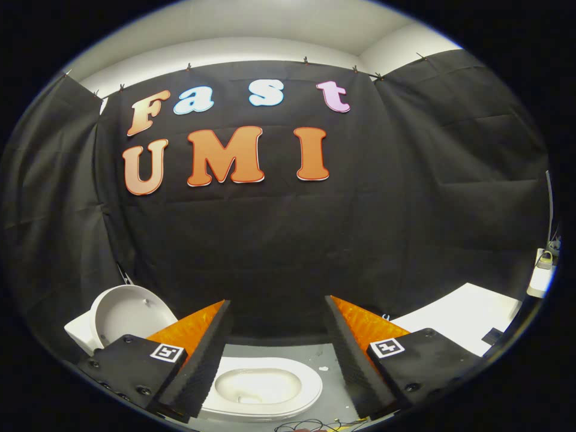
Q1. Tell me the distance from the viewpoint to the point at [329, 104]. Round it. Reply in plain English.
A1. About 98 cm.

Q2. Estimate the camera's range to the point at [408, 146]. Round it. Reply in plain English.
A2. The point at [408, 146] sits about 97 cm away.

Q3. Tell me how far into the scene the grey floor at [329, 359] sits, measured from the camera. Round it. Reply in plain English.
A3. The depth is 87 cm.

